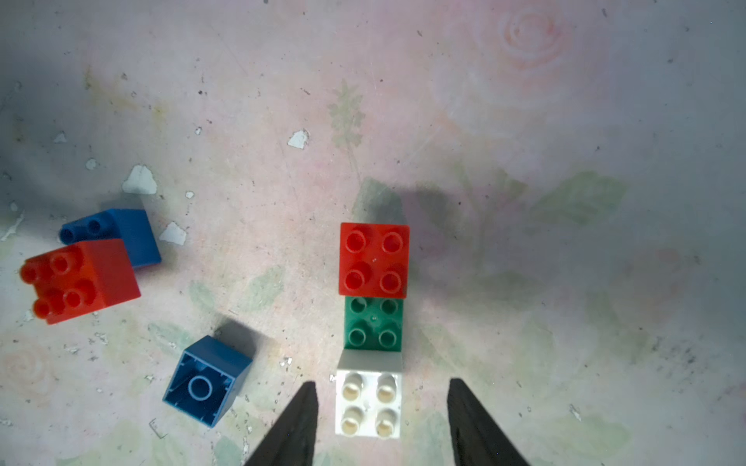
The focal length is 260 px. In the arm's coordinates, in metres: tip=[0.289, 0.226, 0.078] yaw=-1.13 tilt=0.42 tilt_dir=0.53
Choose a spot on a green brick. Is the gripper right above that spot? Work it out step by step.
Green brick: at (373, 323)
Going straight down, the gripper lands at: (379, 340)
Offset right in the image ≈ -0.003 m
Offset up in the image ≈ 0.007 m
Image right, in the arm's axes = (cos(yaw), sin(yaw)) = (cos(-1.13), sin(-1.13)) = (0.427, -0.904)
Image up, in the arm's axes = (-sin(yaw), cos(yaw)) = (0.904, 0.427)
Move = offset right * image right + offset up * image up = -0.003 * (0.427, -0.904) + 0.007 * (0.904, 0.427) = (0.005, 0.006) m
Goal = tip + move = (0.289, 0.226) + (0.005, 0.006) = (0.294, 0.232) m
Length of the move = sqrt(0.005^2 + 0.006^2) = 0.008 m
Lined up (within 0.02 m)? 0.008 < 0.02, so yes
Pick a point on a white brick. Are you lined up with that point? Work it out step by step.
White brick: at (370, 404)
Going straight down, the gripper lands at: (379, 340)
Offset right in the image ≈ -0.004 m
Offset up in the image ≈ -0.022 m
Image right, in the arm's axes = (cos(yaw), sin(yaw)) = (cos(-1.13), sin(-1.13)) = (0.427, -0.904)
Image up, in the arm's axes = (-sin(yaw), cos(yaw)) = (0.904, 0.427)
Move = offset right * image right + offset up * image up = -0.004 * (0.427, -0.904) + (-0.022) * (0.904, 0.427) = (-0.022, -0.006) m
Goal = tip + move = (0.289, 0.226) + (-0.022, -0.006) = (0.267, 0.220) m
Length of the move = sqrt((-0.022)^2 + (-0.006)^2) = 0.023 m
Lined up (within 0.02 m)? 0.023 >= 0.02, so no
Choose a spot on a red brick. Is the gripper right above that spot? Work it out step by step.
Red brick: at (374, 260)
Going straight down, the gripper lands at: (379, 340)
Offset right in the image ≈ -0.002 m
Offset up in the image ≈ 0.040 m
Image right, in the arm's axes = (cos(yaw), sin(yaw)) = (cos(-1.13), sin(-1.13)) = (0.427, -0.904)
Image up, in the arm's axes = (-sin(yaw), cos(yaw)) = (0.904, 0.427)
Move = offset right * image right + offset up * image up = -0.002 * (0.427, -0.904) + 0.040 * (0.904, 0.427) = (0.035, 0.019) m
Goal = tip + move = (0.289, 0.226) + (0.035, 0.019) = (0.324, 0.245) m
Length of the move = sqrt(0.035^2 + 0.019^2) = 0.040 m
Lined up (within 0.02 m)? 0.040 >= 0.02, so no
